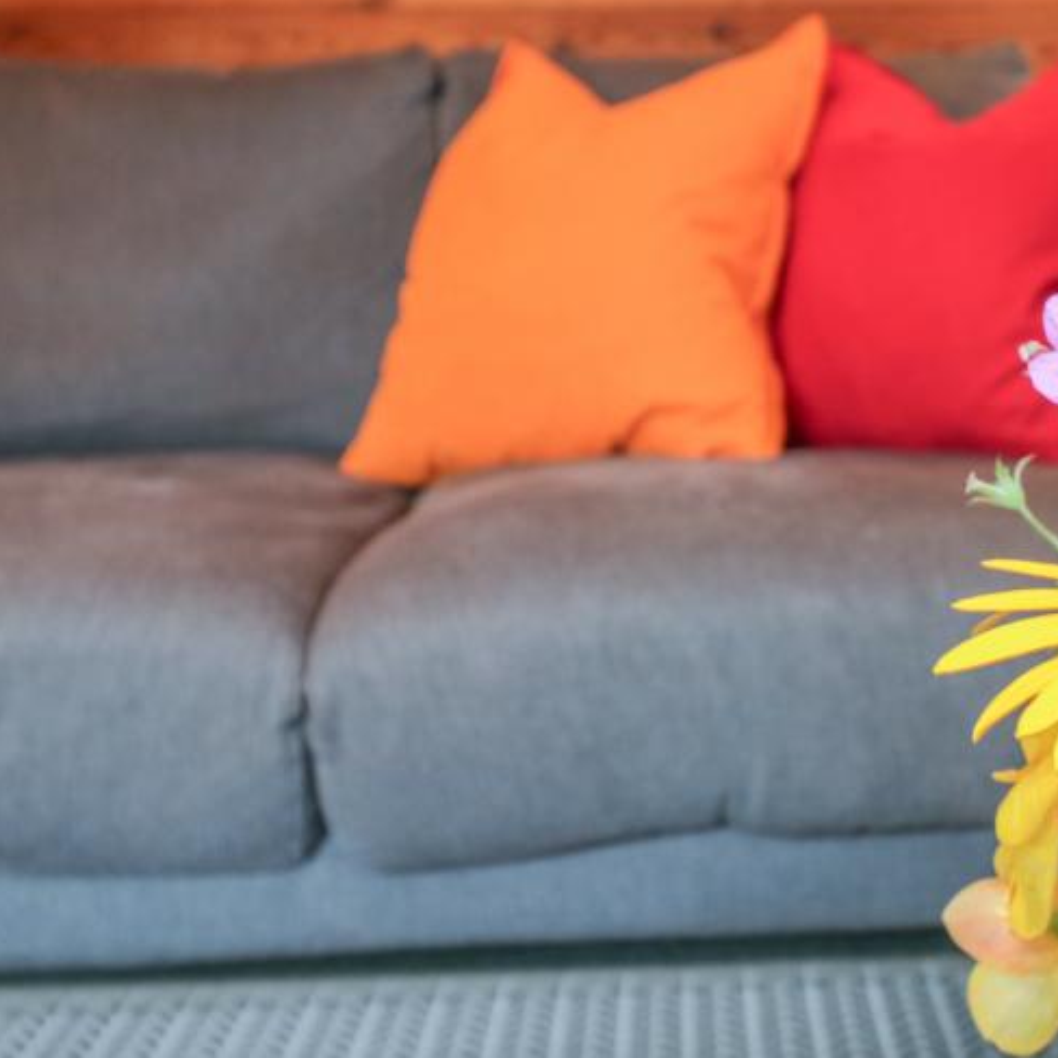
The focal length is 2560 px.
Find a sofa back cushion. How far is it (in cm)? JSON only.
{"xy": [647, 74], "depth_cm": 293.6}
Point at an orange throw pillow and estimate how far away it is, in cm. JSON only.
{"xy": [597, 274], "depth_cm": 265.6}
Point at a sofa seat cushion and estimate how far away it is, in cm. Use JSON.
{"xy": [660, 660], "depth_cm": 219.9}
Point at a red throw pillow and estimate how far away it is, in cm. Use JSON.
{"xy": [955, 252], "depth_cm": 260.5}
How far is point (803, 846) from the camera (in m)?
2.282
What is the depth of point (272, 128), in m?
2.916
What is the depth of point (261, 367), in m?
2.872
